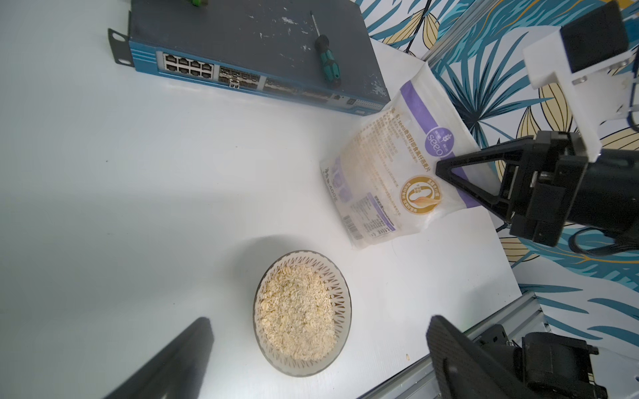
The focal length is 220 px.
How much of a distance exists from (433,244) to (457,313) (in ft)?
0.41

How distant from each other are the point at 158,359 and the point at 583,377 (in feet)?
1.55

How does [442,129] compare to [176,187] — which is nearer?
[442,129]

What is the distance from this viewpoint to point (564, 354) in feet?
0.99

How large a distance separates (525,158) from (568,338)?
0.31 meters

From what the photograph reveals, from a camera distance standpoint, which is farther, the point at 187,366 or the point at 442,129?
the point at 442,129

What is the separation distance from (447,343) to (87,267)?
29.8 centimetres

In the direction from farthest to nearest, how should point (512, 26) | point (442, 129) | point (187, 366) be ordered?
point (512, 26) > point (442, 129) > point (187, 366)

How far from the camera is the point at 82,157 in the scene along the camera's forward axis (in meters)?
0.24

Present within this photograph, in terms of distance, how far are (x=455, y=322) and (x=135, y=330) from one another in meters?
0.48

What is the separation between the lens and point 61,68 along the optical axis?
25.7cm

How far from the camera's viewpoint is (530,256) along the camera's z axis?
1.922 ft

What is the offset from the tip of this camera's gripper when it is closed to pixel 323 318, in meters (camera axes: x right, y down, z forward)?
(0.005, 0.079, 0.162)

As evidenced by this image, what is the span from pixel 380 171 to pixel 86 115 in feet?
1.15

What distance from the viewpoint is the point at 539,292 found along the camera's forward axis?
0.57m

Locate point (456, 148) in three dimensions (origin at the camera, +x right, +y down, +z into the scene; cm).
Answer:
(14.5, -5.0, 23.6)

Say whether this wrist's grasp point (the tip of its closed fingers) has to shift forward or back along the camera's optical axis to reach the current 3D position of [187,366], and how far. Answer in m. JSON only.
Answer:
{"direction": "back", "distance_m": 0.017}

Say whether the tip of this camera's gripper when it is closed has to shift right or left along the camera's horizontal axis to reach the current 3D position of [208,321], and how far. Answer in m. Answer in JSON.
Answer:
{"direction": "left", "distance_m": 0.046}

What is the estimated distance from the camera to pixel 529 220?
0.588 feet

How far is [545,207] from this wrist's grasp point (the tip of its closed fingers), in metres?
0.19

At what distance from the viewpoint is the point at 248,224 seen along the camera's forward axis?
0.977 feet

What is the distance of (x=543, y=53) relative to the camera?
16.2 centimetres

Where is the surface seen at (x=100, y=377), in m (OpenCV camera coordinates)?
(-0.189, 0.146, 0.194)

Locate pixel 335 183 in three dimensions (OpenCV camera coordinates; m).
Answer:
(0.027, -0.022, 0.348)

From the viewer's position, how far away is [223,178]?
0.30 meters

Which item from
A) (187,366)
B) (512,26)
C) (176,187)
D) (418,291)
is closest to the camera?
(187,366)

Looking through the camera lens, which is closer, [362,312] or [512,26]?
[362,312]
